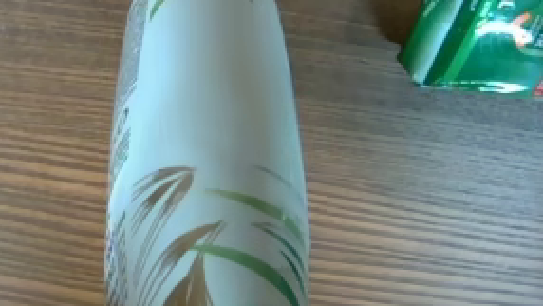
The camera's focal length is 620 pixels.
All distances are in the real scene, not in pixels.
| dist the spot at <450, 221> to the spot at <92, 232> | 17 centimeters |
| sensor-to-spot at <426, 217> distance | 29 centimeters |
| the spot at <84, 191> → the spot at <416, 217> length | 15 centimeters |
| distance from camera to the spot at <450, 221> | 29 centimeters |
